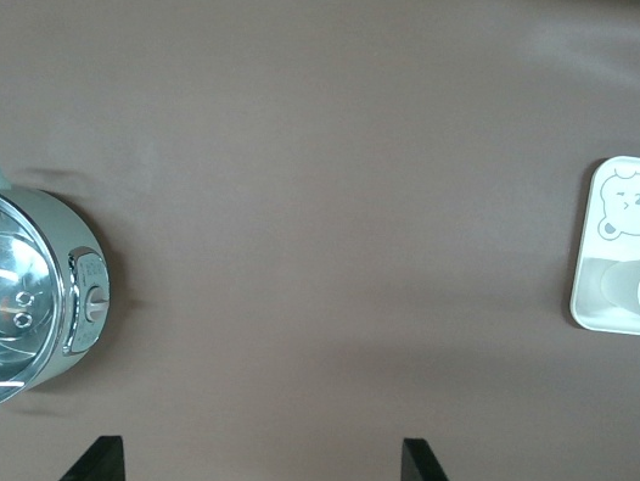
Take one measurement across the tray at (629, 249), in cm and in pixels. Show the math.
True size ~ 22.5 cm
Edges: (623, 156), (623, 333)
Size in the image = 333 - 156 = 177 px
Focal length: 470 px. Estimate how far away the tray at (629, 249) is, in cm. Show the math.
Distance from the camera = focal length * true size / size in the image = 470 * 22.5 / 177 = 59.7 cm
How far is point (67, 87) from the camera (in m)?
0.589
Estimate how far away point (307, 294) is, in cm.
61.4
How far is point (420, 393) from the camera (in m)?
0.626
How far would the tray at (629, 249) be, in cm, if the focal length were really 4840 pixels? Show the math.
Distance from the camera = focal length * true size / size in the image = 4840 * 22.5 / 177 = 615.3 cm
